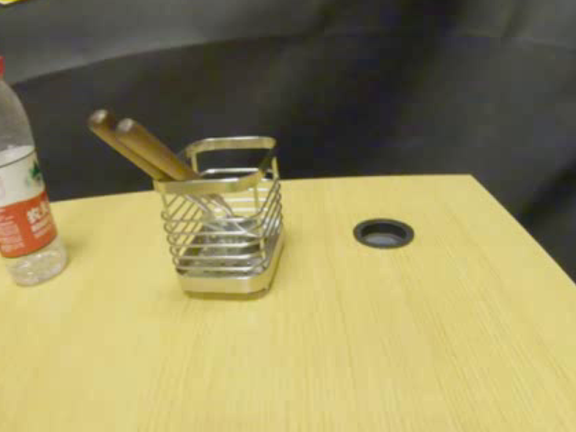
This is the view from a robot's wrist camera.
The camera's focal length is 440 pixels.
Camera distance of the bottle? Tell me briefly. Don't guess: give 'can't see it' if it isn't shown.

I'd say 13.3 inches.

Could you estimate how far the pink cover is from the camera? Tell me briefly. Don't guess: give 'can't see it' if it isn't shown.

can't see it

